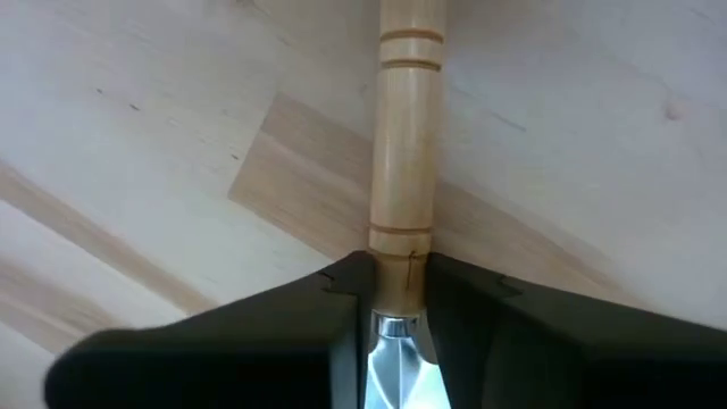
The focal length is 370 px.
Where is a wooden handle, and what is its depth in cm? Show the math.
Location: (412, 17)
Opposite edges: (374, 155), (434, 158)
Size in the image = sqrt((434 - 374)^2 + (158 - 155)^2) = 60 px
Physical size ≈ 1.6 cm
Distance = focal length * physical size / size in the image = 370 * 1.6 / 60 = 9.9 cm
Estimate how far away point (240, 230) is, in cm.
11.7
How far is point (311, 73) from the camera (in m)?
0.107
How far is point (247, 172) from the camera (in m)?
0.114
